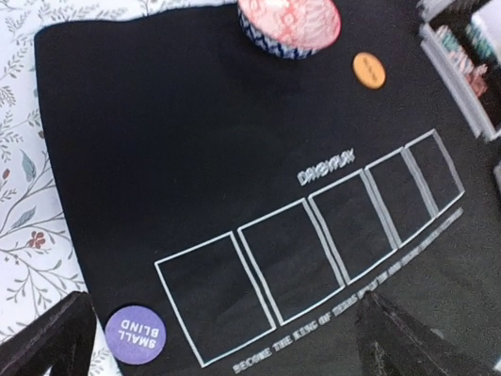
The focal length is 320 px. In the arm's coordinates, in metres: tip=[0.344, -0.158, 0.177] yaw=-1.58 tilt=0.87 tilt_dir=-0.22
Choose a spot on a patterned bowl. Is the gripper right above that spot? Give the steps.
Patterned bowl: pixel (290, 20)
Spot straight below the gripper: (178, 291)
Offset right in the picture ≈ 0.115 m
Offset up in the picture ≈ 0.297 m
Picture right, in the arm's axes = (cos(yaw), sin(yaw)) = (cos(-1.58), sin(-1.58)) = (-0.009, -1.000)
Picture up, in the arm's axes = (-sin(yaw), cos(yaw)) = (1.000, -0.009)
Move = offset right * picture right + offset up * picture up = 0.115 * (-0.009, -1.000) + 0.297 * (1.000, -0.009) = (0.296, -0.118) m
Target = tip + move = (0.344, -0.158) + (0.296, -0.118) = (0.640, -0.276) m
Length of the move = sqrt(0.296^2 + (-0.118)^2) = 0.319 m
Lined up (within 0.02 m)? 0.319 >= 0.02, so no
